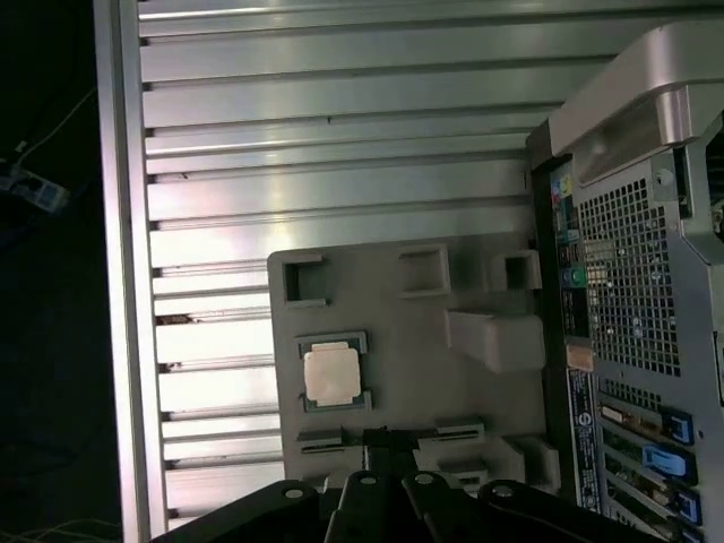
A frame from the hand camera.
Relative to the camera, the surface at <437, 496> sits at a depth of 10.6 cm.
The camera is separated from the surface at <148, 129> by 37.5 cm.
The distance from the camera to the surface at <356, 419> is 36.2 cm.
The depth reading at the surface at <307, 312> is 36.5 cm.
